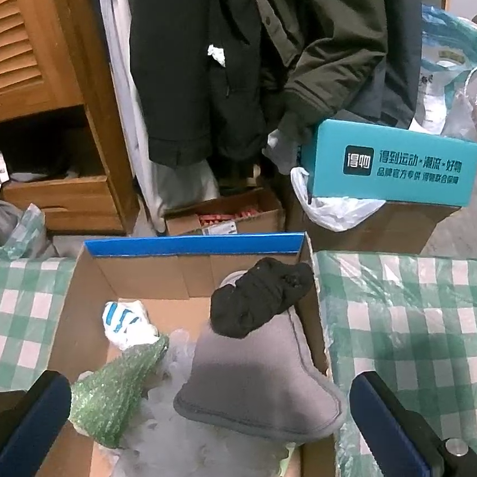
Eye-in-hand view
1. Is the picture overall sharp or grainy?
Grainy
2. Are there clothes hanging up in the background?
Yes
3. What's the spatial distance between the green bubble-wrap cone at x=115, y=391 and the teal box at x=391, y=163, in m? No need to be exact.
Approximately 0.54 m
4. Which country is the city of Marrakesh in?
Morocco
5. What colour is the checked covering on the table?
The checked covering is green and white.
